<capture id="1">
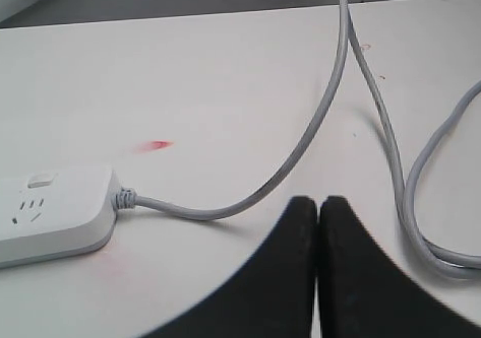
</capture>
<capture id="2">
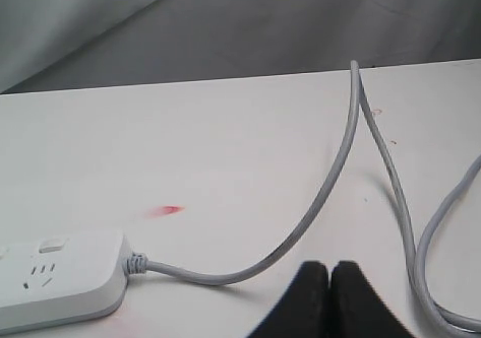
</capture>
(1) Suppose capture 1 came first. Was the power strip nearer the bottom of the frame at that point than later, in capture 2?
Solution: no
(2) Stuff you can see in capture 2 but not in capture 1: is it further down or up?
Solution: up
